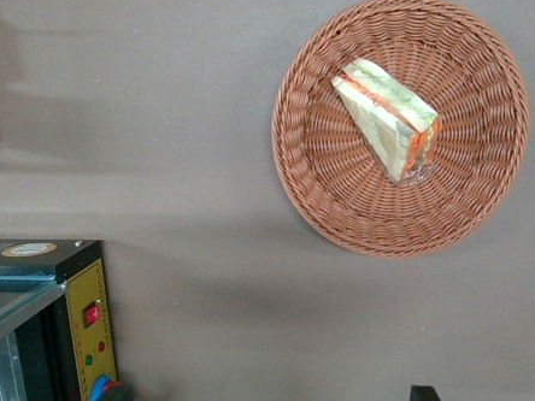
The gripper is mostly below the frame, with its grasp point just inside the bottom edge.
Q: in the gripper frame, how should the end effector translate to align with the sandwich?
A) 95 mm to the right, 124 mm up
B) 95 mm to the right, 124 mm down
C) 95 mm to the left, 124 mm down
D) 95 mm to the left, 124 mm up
A
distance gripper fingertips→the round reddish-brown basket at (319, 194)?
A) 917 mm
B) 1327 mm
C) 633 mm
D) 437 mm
D
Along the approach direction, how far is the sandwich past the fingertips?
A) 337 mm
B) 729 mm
A
